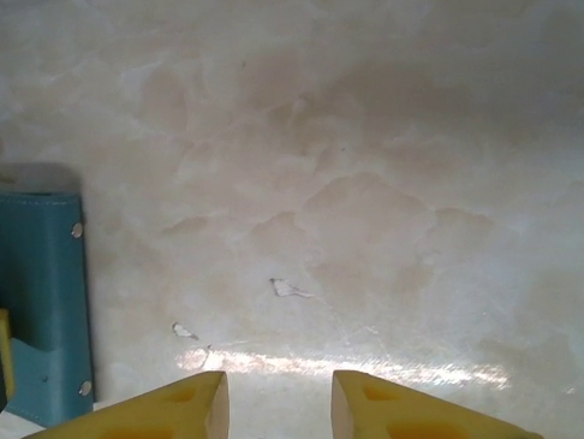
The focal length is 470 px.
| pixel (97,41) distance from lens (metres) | 0.19 |
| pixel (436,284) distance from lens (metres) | 0.17 |
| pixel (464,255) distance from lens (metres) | 0.17 |
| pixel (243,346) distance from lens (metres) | 0.20 |
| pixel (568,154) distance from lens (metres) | 0.15 |
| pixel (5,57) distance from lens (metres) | 0.20 |
